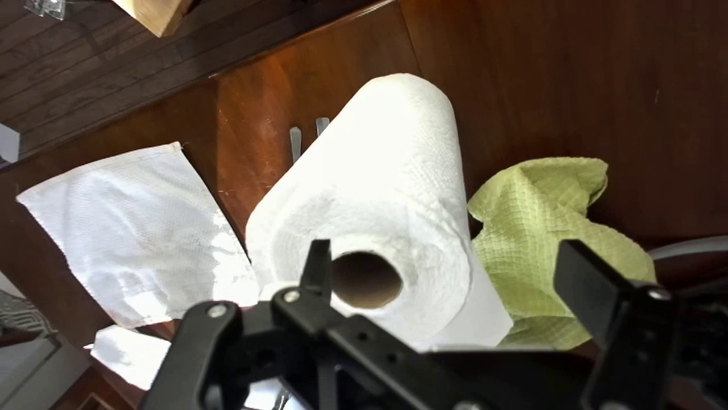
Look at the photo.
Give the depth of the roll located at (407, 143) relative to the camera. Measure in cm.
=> Approx. 26.5 cm
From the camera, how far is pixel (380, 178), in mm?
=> Approx. 212 mm
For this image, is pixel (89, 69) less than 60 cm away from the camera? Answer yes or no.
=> No
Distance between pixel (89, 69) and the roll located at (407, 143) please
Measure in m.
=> Approx. 1.427 m
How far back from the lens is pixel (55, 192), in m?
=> Approx. 0.586 m
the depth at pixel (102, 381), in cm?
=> Approx. 89.5 cm
